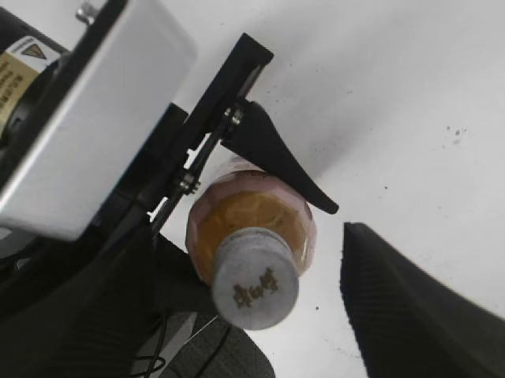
Query: Grasp planning: width of the grey cap? [mm] A rough figure will do. Just the number.
Result: 26
Query: Measure the straight-line distance from the bottle at (251, 234) to the grey cap at (255, 285). [mm] A rough figure will do. Just the number.
Result: 18
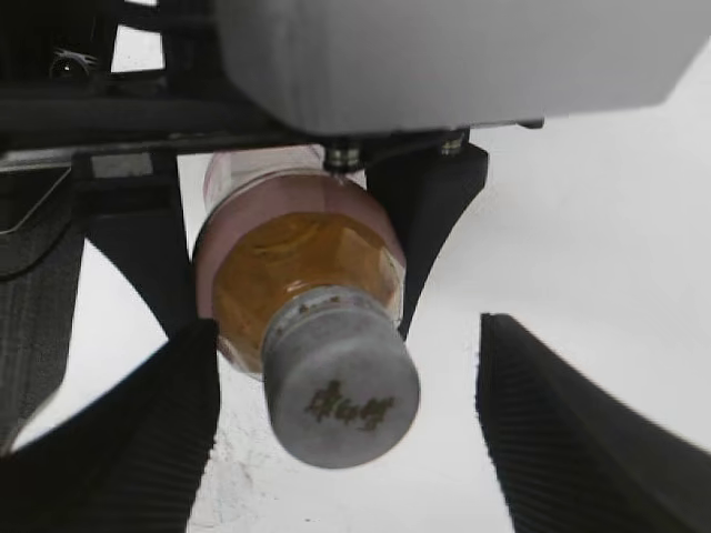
Query: Measure the straight-line distance from the grey cap at (341, 382) to the bottle at (300, 260). [mm] A rough figure will do. Just the number.
Result: 39
